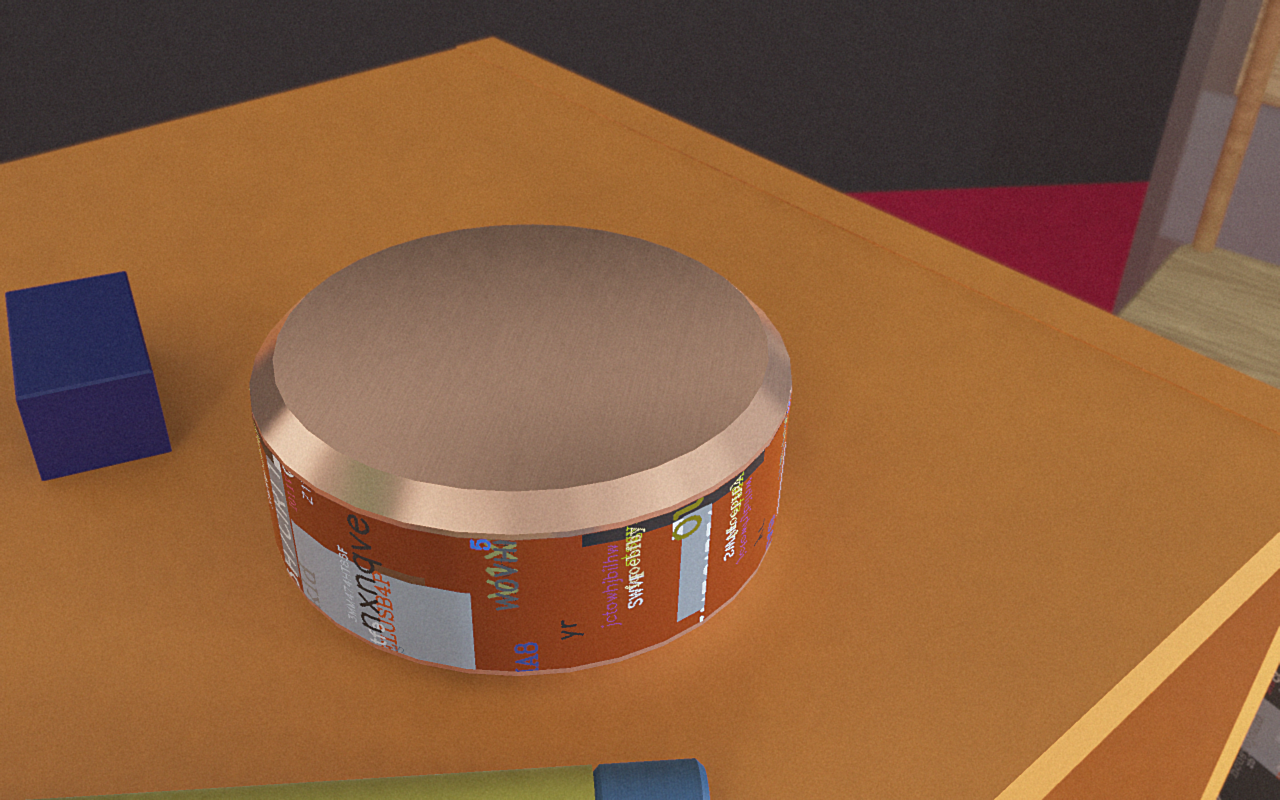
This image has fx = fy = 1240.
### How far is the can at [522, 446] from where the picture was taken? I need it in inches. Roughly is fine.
7 inches

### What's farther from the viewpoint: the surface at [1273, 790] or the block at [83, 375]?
the surface at [1273, 790]

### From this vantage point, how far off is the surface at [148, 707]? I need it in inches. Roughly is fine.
7 inches

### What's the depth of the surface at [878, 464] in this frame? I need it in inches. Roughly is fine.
9 inches

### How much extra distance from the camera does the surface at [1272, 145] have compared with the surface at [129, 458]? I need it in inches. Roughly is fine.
61 inches

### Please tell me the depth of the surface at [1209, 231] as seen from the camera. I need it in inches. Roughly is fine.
64 inches

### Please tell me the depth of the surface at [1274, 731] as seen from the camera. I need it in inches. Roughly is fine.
14 inches

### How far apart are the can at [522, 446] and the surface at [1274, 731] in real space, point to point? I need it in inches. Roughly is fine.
12 inches

